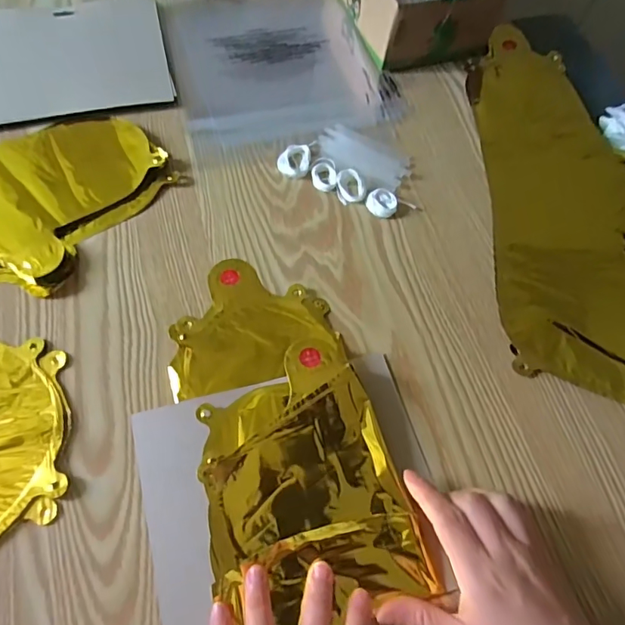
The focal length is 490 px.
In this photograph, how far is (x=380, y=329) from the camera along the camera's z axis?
39.8cm

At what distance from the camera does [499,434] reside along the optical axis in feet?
1.207

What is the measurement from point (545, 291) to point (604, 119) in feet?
0.852

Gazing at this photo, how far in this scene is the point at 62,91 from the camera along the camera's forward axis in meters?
0.495

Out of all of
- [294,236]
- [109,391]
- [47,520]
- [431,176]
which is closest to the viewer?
[47,520]

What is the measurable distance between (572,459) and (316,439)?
187 millimetres

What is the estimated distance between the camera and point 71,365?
359 mm

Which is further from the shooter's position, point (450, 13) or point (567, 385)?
point (450, 13)

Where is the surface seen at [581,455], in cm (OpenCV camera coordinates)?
(19.4, 10.4, 36.7)

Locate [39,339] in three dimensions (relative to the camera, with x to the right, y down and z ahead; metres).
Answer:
(-0.210, 0.021, 0.363)

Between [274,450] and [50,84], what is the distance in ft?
1.448

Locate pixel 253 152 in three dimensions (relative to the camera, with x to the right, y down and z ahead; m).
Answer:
(-0.058, -0.155, 0.479)

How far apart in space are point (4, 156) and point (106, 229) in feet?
0.429

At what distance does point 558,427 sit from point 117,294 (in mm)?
356

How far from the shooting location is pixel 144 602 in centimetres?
29.1

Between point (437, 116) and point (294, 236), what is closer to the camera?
point (294, 236)

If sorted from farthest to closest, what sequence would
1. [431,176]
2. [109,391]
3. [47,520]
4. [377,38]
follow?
1. [377,38]
2. [431,176]
3. [109,391]
4. [47,520]

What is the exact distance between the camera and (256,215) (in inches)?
17.45

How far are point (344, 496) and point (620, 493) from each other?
0.196 meters

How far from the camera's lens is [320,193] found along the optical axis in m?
0.461

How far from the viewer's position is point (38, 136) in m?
0.463

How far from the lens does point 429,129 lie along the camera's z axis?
0.514m
